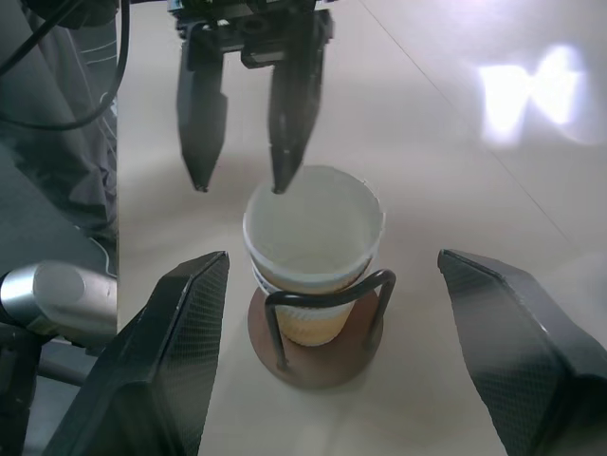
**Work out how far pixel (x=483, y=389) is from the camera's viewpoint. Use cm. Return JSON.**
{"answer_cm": 8.0}

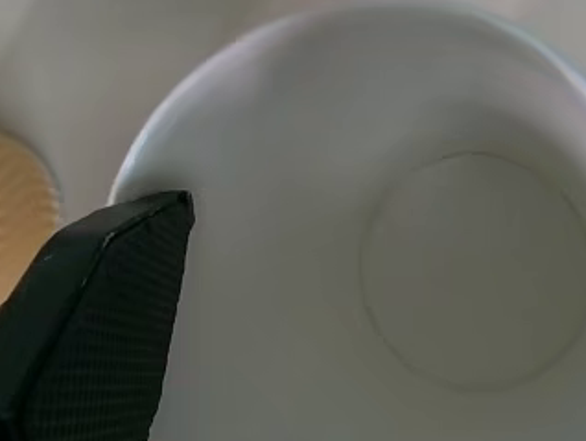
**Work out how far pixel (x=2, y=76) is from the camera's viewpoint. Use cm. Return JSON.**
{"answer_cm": 22.5}

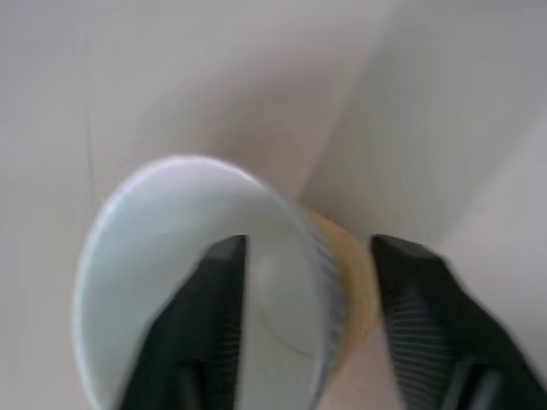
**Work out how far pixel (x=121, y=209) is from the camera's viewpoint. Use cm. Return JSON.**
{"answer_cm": 11.4}

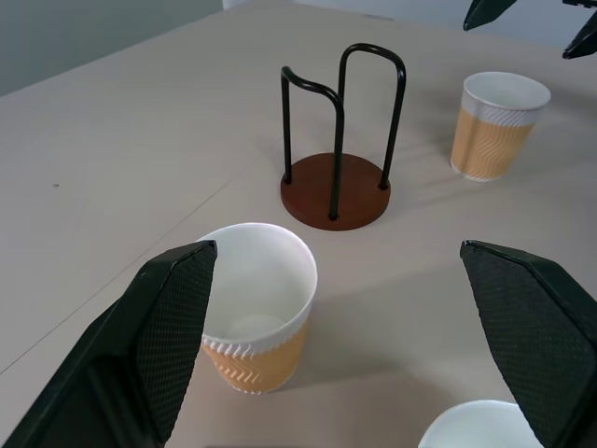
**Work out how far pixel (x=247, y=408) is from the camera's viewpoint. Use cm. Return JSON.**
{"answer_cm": 22.6}

